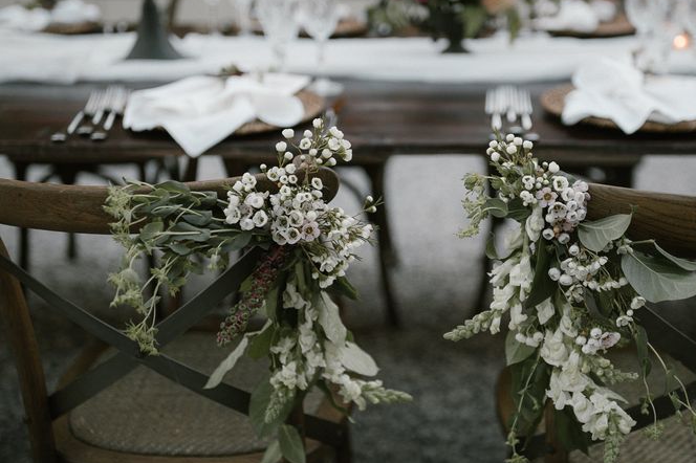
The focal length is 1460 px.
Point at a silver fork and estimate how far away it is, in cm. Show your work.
Location: (111, 109)
Endpoints: (94, 140), (122, 86)
Apparent span = sqrt((122 - 94)**2 + (140 - 86)**2) = 61 px
Physical span ~ 10.2 cm
Depth = focal length * physical span / apparent span = 1460 * 10.2 / 61 = 244.1 cm
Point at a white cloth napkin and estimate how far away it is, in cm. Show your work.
Location: (215, 107)
Endpoints: (123, 119), (309, 80)
Apparent span = sqrt((309 - 123)**2 + (119 - 80)**2) = 190 px
Physical span ~ 29.8 cm
Depth = focal length * physical span / apparent span = 1460 * 29.8 / 190 = 229.0 cm
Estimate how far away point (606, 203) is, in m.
1.71
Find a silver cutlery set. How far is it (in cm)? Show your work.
Location: (95, 114)
Endpoints: (51, 141), (128, 90)
Apparent span = sqrt((128 - 51)**2 + (141 - 90)**2) = 92 px
Physical span ~ 15.1 cm
Depth = focal length * physical span / apparent span = 1460 * 15.1 / 92 = 239.6 cm
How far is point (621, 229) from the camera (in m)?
1.68
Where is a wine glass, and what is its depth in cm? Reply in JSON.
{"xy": [321, 23], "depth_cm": 261.0}
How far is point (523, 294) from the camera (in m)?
1.74
